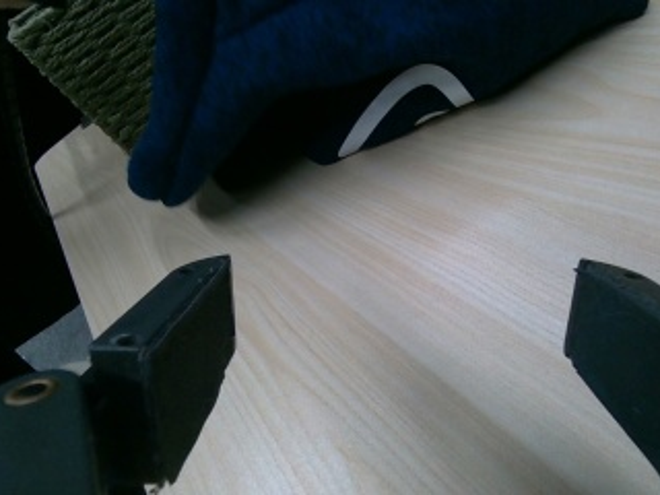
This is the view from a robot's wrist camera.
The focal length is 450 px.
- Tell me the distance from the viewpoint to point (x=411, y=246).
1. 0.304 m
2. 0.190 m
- 2.
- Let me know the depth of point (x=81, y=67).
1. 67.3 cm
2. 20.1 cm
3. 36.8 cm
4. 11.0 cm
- 3.
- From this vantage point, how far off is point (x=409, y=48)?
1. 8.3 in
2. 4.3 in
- 1.
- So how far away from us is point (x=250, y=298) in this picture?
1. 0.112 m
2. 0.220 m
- 2.
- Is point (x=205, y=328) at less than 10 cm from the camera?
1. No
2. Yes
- 2.
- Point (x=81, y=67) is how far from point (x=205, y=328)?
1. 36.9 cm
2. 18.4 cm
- 1.
